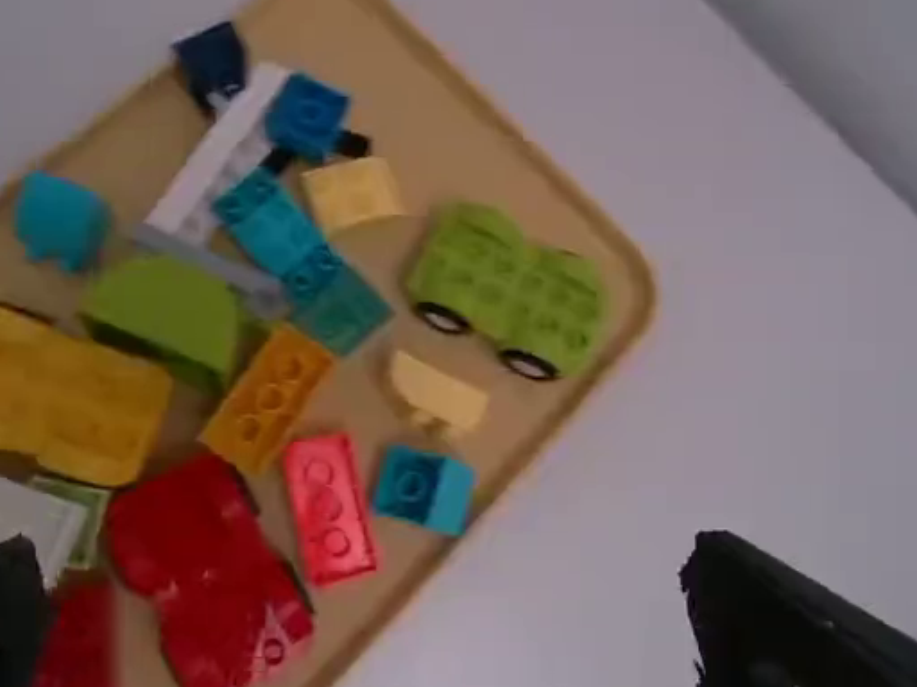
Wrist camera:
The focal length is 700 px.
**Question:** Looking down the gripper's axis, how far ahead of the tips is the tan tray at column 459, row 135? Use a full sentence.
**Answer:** The remaining forward travel before the fingers are even with the tan tray at column 459, row 135 is 31 cm.

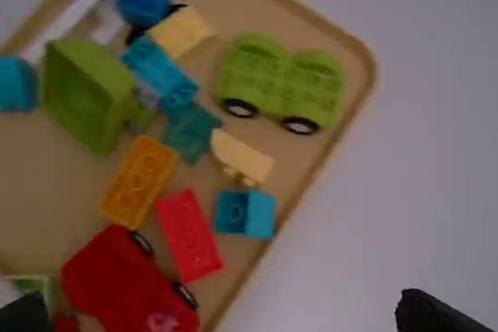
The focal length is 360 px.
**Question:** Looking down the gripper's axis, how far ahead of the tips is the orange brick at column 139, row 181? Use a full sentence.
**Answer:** The remaining forward travel before the fingers are even with the orange brick at column 139, row 181 is 16 cm.

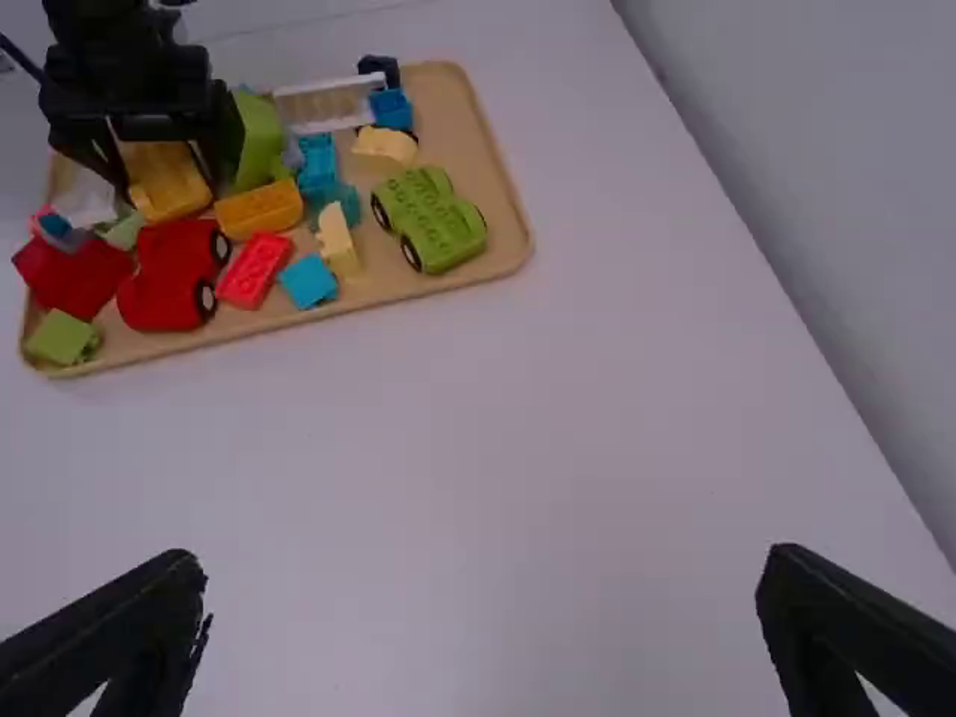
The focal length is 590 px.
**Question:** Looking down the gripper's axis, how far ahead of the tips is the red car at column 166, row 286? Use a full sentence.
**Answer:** The remaining forward travel before the fingers are even with the red car at column 166, row 286 is 33 cm.

